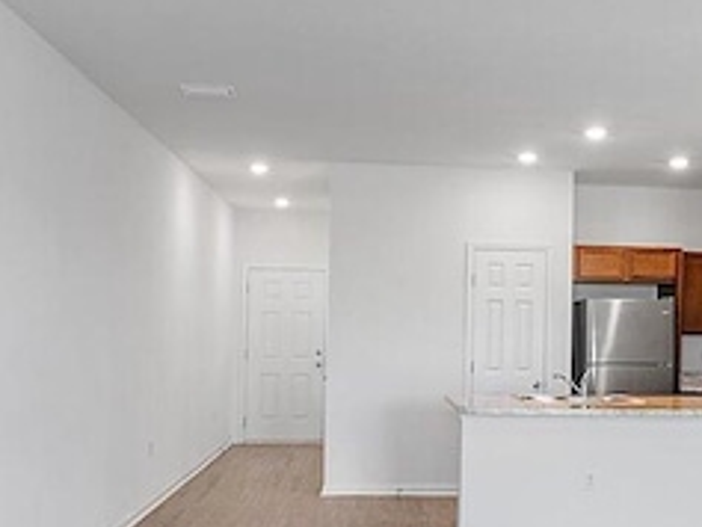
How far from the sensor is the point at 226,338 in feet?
33.2

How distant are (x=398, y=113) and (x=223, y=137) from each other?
150 centimetres

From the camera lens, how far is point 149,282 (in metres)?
6.67

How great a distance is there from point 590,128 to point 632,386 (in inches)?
100

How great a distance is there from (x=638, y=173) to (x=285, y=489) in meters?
3.91

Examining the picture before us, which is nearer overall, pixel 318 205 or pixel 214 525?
pixel 214 525

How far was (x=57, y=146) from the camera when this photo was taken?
15.9 ft

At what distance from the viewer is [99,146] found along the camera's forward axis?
18.1 ft

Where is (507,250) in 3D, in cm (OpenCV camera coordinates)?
(130, -10, 739)

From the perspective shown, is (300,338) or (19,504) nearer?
(19,504)

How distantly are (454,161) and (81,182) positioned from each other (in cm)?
299

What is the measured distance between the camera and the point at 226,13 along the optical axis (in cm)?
404

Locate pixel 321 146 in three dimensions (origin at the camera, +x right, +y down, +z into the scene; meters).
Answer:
(-0.18, -0.83, 6.78)

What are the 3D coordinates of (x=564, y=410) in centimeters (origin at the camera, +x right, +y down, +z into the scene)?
(130, 89, 540)

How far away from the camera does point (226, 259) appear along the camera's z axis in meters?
10.1

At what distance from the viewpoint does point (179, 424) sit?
7.74 meters

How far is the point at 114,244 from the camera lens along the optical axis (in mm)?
5799

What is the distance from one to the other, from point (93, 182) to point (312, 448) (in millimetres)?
5631

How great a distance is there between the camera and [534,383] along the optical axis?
289 inches

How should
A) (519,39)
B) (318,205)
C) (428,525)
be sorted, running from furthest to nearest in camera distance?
(318,205) → (428,525) → (519,39)

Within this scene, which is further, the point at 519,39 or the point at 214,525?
the point at 214,525

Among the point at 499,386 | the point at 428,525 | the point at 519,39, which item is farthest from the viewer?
the point at 499,386

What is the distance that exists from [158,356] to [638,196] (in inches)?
170
